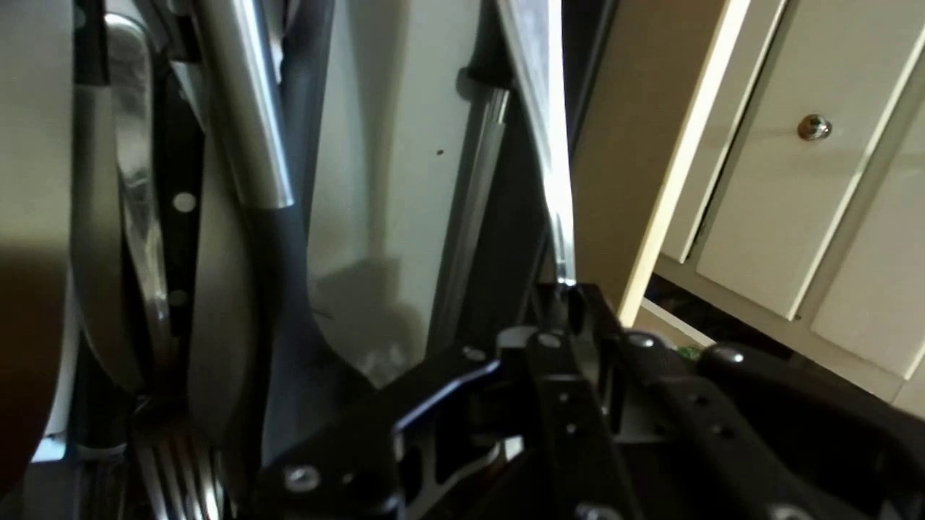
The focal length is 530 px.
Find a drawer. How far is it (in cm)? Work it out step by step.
Location: (846, 48)
Edges: (749, 111), (865, 165)
Span in the image = √((865 - 749)² + (165 - 111)²) = 128 px
Physical span ≈ 14.8 cm
Depth = focal length × physical span / span in the image = 530 × 14.8 / 128 = 61.3 cm
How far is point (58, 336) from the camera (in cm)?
18.3
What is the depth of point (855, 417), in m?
0.098
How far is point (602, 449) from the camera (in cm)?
8.3
